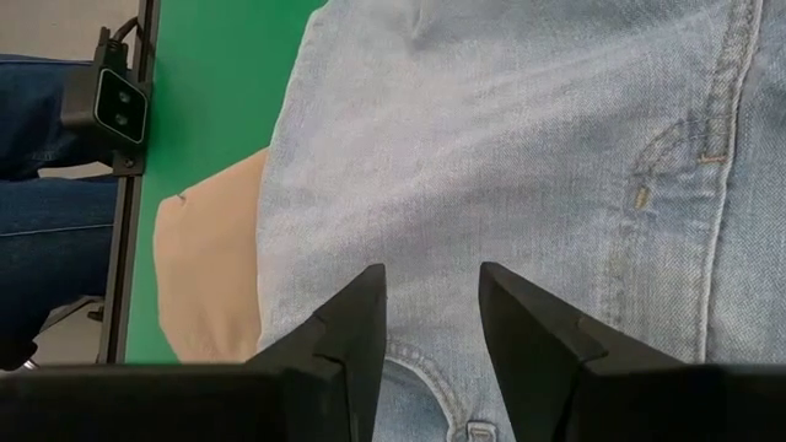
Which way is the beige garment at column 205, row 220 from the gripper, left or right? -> Left, I think.
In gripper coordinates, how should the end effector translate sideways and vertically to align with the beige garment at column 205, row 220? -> Move the gripper 14.3 cm left and 4.0 cm down.
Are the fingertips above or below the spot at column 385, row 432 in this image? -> In the image, the fingertips are above the spot at column 385, row 432.
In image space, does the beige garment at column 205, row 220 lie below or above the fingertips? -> In the image, the beige garment at column 205, row 220 is above the fingertips.
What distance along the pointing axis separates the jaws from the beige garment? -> The beige garment is 16.2 cm ahead.
